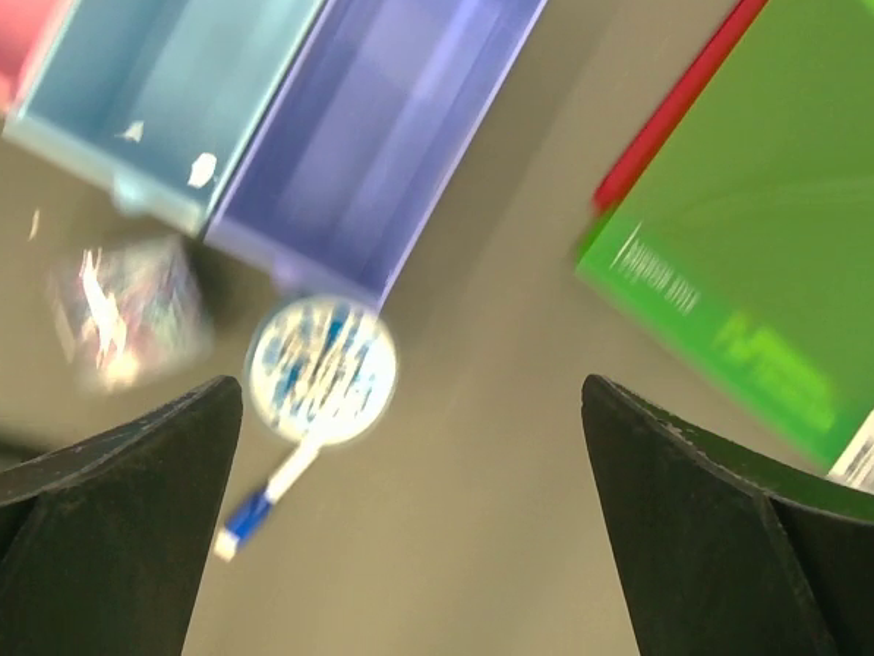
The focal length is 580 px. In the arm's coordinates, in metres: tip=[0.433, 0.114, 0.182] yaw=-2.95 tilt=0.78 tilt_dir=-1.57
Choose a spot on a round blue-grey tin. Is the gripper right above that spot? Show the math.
Round blue-grey tin: pixel (322, 368)
Where the gripper would land: (369, 332)
Offset right in the picture: about -0.020 m
Offset up in the picture: about -0.014 m
Picture right, in the arm's axes = (cos(yaw), sin(yaw)) = (cos(-2.95), sin(-2.95)) = (-0.982, -0.190)
Picture up, in the arm's axes = (-sin(yaw), cos(yaw)) = (0.190, -0.982)
Move = offset right * picture right + offset up * picture up = -0.020 * (-0.982, -0.190) + (-0.014) * (0.190, -0.982) = (0.017, 0.018) m
Goal = tip + move = (0.433, 0.114) + (0.017, 0.018) = (0.450, 0.132) m
Distance to move = sqrt(0.017^2 + 0.018^2) = 0.025 m
Lined up (within 0.02 m)? 0.025 >= 0.02, so no
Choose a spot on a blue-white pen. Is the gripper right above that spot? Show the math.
Blue-white pen: pixel (267, 492)
Where the gripper would land: (369, 332)
Offset right in the picture: about -0.047 m
Offset up in the picture: about -0.098 m
Picture right, in the arm's axes = (cos(yaw), sin(yaw)) = (cos(-2.95), sin(-2.95)) = (-0.982, -0.190)
Picture up, in the arm's axes = (-sin(yaw), cos(yaw)) = (0.190, -0.982)
Move = offset right * picture right + offset up * picture up = -0.047 * (-0.982, -0.190) + (-0.098) * (0.190, -0.982) = (0.028, 0.105) m
Goal = tip + move = (0.433, 0.114) + (0.028, 0.105) = (0.461, 0.219) m
Distance to move = sqrt(0.028^2 + 0.105^2) = 0.109 m
Lined up (within 0.02 m)? 0.109 >= 0.02, so no
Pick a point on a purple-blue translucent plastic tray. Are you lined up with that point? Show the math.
Purple-blue translucent plastic tray: pixel (396, 100)
Where the gripper would land: (369, 332)
Offset right in the picture: about 0.019 m
Offset up in the picture: about 0.110 m
Picture right, in the arm's axes = (cos(yaw), sin(yaw)) = (cos(-2.95), sin(-2.95)) = (-0.982, -0.190)
Picture up, in the arm's axes = (-sin(yaw), cos(yaw)) = (0.190, -0.982)
Move = offset right * picture right + offset up * picture up = 0.019 * (-0.982, -0.190) + 0.110 * (0.190, -0.982) = (0.002, -0.112) m
Goal = tip + move = (0.433, 0.114) + (0.002, -0.112) = (0.435, 0.002) m
Distance to move = sqrt(0.002^2 + (-0.112)^2) = 0.112 m
Lined up (within 0.02 m)? 0.112 >= 0.02, so no
